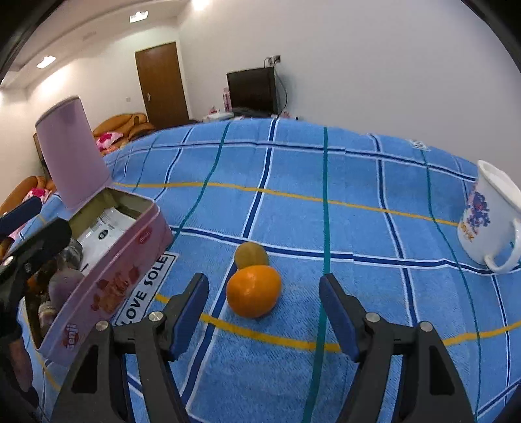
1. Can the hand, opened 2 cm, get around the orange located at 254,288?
No
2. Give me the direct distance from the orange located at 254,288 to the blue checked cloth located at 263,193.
14.0 cm
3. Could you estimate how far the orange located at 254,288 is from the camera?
12.0 cm
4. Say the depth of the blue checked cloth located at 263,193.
23.6 cm
